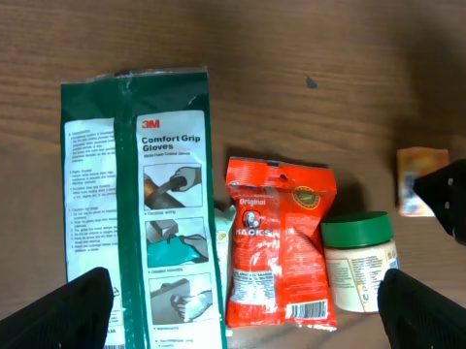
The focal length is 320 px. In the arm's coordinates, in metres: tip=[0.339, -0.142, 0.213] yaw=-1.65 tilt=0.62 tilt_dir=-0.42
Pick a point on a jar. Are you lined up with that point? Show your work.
Jar: pixel (357, 264)
Spot straight below the gripper: (192, 239)
Gap right in the image ≈ 0.144 m
Gap up in the image ≈ -0.022 m
Image right, in the arm's axes = (cos(yaw), sin(yaw)) = (cos(-1.65), sin(-1.65)) = (-0.079, -0.997)
Image up, in the arm's axes = (-sin(yaw), cos(yaw)) = (0.997, -0.079)
Move = gap right × image right + gap up × image up = 0.144 × (-0.079, -0.997) + (-0.022) × (0.997, -0.079) = (-0.033, -0.142) m
Target = tip + move = (0.339, -0.142) + (-0.033, -0.142) = (0.306, -0.284) m
Length of the move = √((-0.033)² + (-0.142)²) = 0.146 m
Lined up (within 0.02 m)? 0.146 ≥ 0.02, so no
